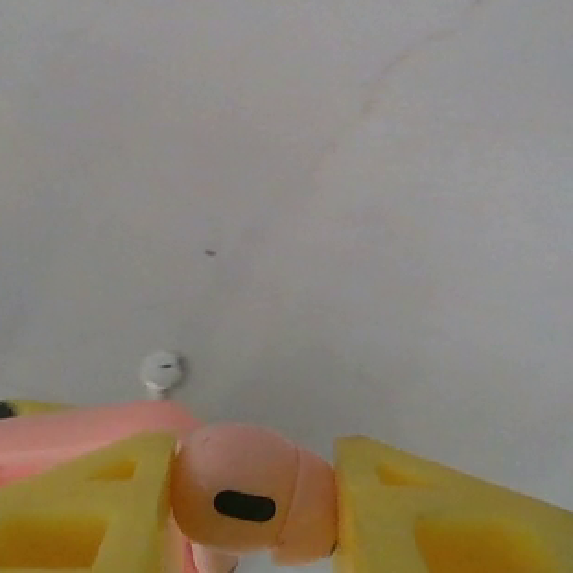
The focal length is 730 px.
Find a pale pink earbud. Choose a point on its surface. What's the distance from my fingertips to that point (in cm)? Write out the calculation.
Where the fingertips would meet: at (259, 470), depth ~ 9.4 cm
Pale pink earbud: at (249, 489), depth ~ 8.3 cm
Forward = object depth - fingertip depth = 8.3 - 9.4 = -1.1 cm
Right of the fingertips ~ -0.1 cm
Down from the fingertips ~ -0.2 cm
Distance = sqrt(forward**2 + right**2 + down**2) = sqrt((-1.1)**2 + (-0.1)**2 + (-0.2)**2) = 1.1 cm
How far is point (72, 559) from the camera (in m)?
0.07
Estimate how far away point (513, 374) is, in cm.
22.3
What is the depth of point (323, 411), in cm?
26.1
